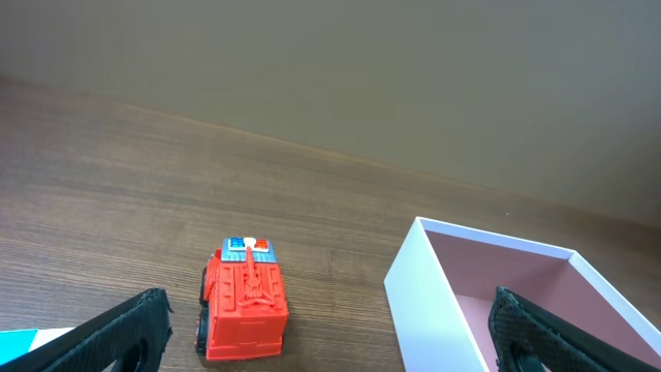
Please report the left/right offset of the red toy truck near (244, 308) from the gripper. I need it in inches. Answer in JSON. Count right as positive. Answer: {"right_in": -2.2}
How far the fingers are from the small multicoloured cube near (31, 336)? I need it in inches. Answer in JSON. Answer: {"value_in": 7.3}
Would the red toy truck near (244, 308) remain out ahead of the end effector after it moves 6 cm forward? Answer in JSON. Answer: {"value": true}
